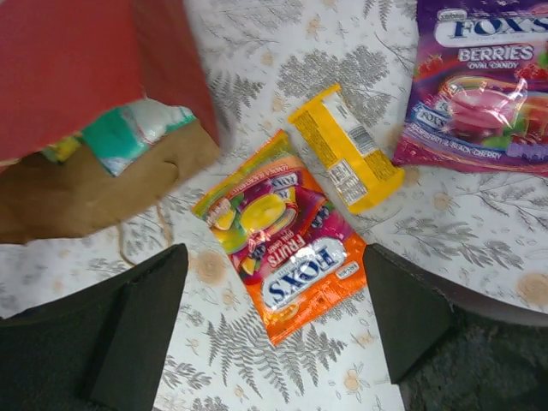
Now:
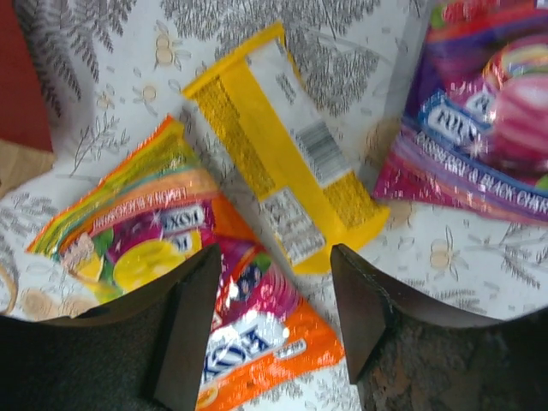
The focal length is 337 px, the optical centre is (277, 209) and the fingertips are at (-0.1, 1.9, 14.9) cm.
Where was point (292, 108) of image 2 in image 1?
[345, 120]
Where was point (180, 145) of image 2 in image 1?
[285, 143]
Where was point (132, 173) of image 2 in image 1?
[257, 161]
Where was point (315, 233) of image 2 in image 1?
[360, 186]
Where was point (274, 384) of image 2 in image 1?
[337, 302]
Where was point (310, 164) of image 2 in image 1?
[356, 145]
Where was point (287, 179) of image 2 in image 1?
[343, 154]
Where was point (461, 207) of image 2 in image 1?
[443, 162]
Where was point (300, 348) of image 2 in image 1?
[355, 268]
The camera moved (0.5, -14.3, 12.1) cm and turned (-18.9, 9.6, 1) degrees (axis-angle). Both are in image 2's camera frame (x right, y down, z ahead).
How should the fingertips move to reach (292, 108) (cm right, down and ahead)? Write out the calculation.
Same point in image 1: (345, 120)
Lens distortion: small
With the camera's turn undone = (345, 120) rotated by (18.9, -9.6, -1) degrees = (290, -13)
Parallax in y = -13 − 108 = -121 px
Pixels from centre = -13 − 209 = -222 px
Depth = (focal length × move down − pixels from centre × move ahead) ÷ parallax = (337 × (-14.3) − (-222) × 12.1) ÷ (-121) = (-4819.1 − (-2686.2)) ÷ (-121) = -2132.9 ÷ (-121) = 17.6 cm
Right of the camera = (x − centre x) × depth ÷ focal length = (292 − 277) × 17.6 ÷ 337 = 0.8 cm
Down from the camera = (y − centre y) × depth ÷ focal length = (108 − 209) × 17.6 ÷ 337 = -5.3 cm
From the fingertips = (right, down, depth) − fingertips = (0.8, -5.3, 17.6) − (-0.1, 1.9, 14.9) = (0.9, -7.2, 2.7) cm
Between the fingers? no
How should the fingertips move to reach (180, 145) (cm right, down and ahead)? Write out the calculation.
Same point in image 1: (285, 143)
Lens distortion: small
With the camera's turn undone = (285, 143) rotated by (18.9, -9.6, -1) degrees = (222, 13)
Parallax in y = 13 − 145 = -132 px
Pixels from centre = 13 − 209 = -196 px
Depth = (focal length × move down − pixels from centre × move ahead) ÷ parallax = (337 × (-14.3) − (-196) × 12.1) ÷ (-132) = (-4819.1 − (-2371.6)) ÷ (-132) = -2447.5 ÷ (-132) = 18.5 cm
Right of the camera = (x − centre x) × depth ÷ focal length = (180 − 277) × 18.5 ÷ 337 = -5.3 cm
Down from the camera = (y − centre y) × depth ÷ focal length = (145 − 209) × 18.5 ÷ 337 = -3.5 cm
From the fingertips = (right, down, depth) − fingertips = (-5.3, -3.5, 18.5) − (-0.1, 1.9, 14.9) = (-5.2, -5.4, 3.6) cm
Between the fingers? no
